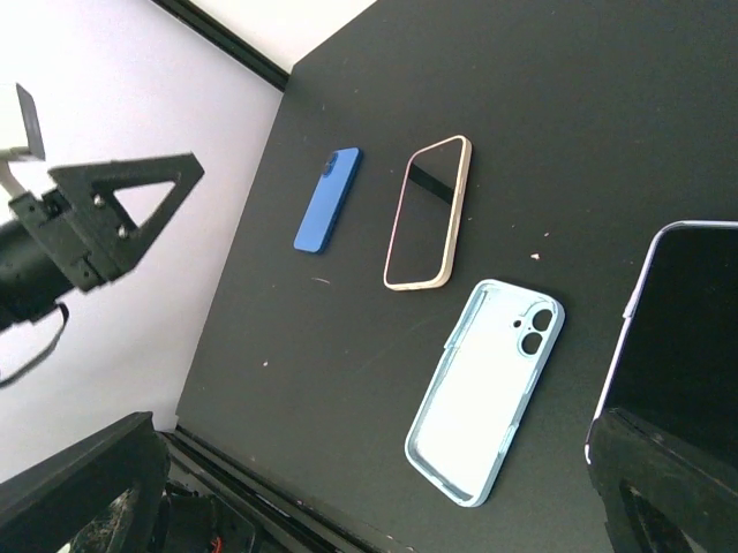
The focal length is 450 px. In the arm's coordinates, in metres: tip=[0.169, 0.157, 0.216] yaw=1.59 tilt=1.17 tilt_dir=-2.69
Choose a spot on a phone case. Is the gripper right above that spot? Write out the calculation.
Phone case: pixel (475, 402)
Going straight down, the gripper lands at: (679, 499)
Offset right in the image ≈ -0.109 m
Offset up in the image ≈ 0.068 m
Image right, in the arm's axes = (cos(yaw), sin(yaw)) = (cos(1.59), sin(1.59)) = (-0.019, 1.000)
Image up, in the arm's axes = (-sin(yaw), cos(yaw)) = (-1.000, -0.019)
Move = offset right · image right + offset up · image up = -0.109 · (-0.019, 1.000) + 0.068 · (-1.000, -0.019) = (-0.066, -0.110) m
Goal = tip + move = (0.169, 0.157) + (-0.066, -0.110) = (0.103, 0.047) m
Length of the move = √((-0.066)² + (-0.110)²) = 0.128 m
Lined up (within 0.02 m)? 0.128 ≥ 0.02, so no
